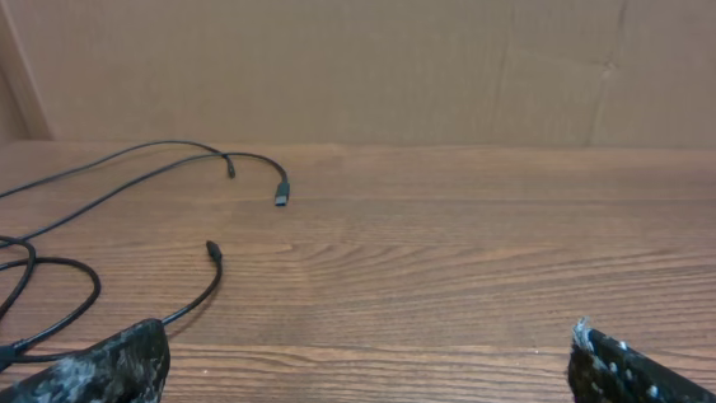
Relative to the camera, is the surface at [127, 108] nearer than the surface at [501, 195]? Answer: nope
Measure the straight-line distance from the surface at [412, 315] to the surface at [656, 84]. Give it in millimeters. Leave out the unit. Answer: 504
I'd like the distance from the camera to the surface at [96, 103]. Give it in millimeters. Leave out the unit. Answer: 612
